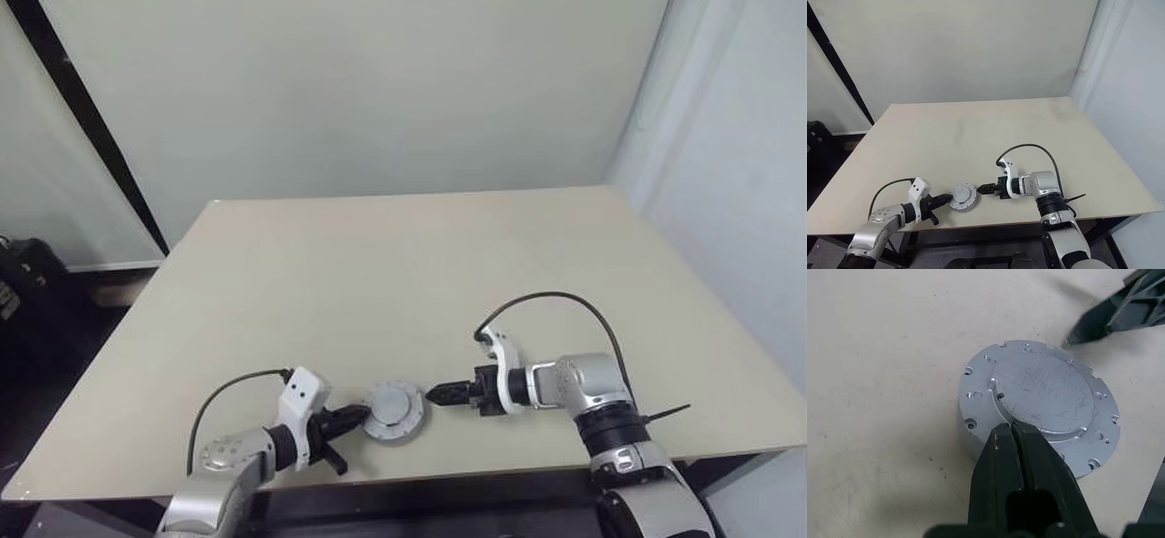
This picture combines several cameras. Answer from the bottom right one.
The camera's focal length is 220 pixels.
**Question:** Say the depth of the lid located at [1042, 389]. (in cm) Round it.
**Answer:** It's about 12 cm away.

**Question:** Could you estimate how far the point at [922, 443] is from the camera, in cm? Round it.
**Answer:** Close to 14 cm.

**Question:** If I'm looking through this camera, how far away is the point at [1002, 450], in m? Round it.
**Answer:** 0.07 m from the camera.

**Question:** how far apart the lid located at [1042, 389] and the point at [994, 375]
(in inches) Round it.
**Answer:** approx 1 in

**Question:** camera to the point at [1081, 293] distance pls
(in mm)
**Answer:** 273 mm or so.

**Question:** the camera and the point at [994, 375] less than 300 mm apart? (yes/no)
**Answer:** Yes.

